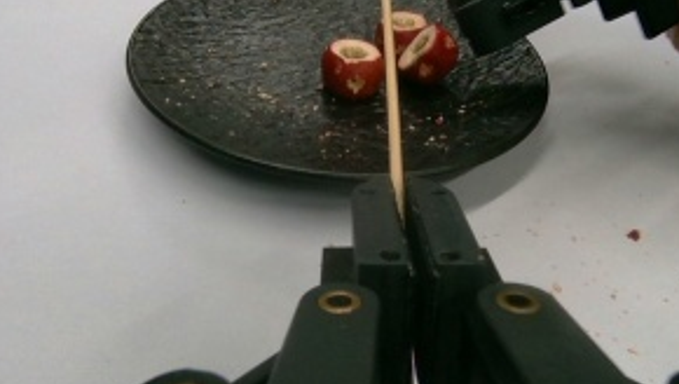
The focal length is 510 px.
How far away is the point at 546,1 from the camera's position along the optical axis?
21.5cm

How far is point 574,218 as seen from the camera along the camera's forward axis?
0.695ft

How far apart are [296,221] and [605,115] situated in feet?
0.605

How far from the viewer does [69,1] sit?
0.325 meters

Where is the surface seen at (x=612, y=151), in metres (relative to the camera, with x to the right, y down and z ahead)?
(0.135, -0.020, 0.249)

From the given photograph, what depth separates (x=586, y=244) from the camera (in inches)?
7.91

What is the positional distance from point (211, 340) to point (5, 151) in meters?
0.134

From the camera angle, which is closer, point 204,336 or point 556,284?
point 204,336

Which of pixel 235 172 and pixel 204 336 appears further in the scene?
pixel 235 172

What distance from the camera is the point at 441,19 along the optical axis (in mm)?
303

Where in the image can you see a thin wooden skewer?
(387,52)

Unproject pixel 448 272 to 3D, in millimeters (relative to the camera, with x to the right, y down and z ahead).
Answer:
(16, 12, 75)

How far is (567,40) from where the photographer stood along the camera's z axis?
0.336 meters

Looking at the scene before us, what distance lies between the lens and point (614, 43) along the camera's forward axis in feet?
1.112

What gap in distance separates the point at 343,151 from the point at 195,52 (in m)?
0.103

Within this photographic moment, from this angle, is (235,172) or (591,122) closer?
(235,172)

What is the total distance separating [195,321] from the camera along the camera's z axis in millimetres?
164
